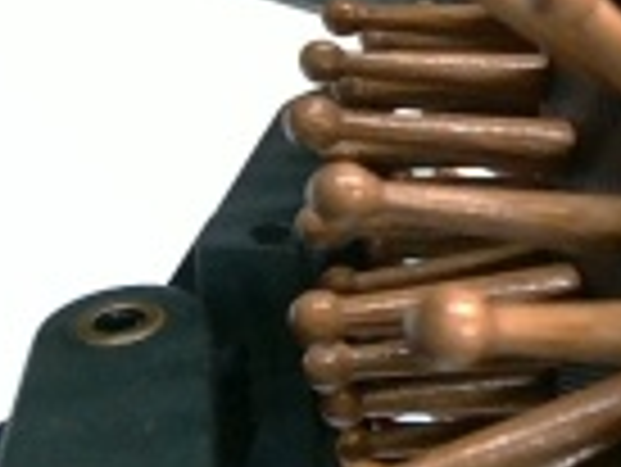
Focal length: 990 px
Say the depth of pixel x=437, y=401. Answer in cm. Somewhere near 8.7 cm.
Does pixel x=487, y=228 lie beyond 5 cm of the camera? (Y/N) Y
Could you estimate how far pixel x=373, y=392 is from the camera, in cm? 8.9 cm from the camera.
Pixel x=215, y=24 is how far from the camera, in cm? 38.8 cm, roughly.
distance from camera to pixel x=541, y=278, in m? I'd say 0.081 m.
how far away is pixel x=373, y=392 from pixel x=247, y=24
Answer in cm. Close to 32.2 cm.
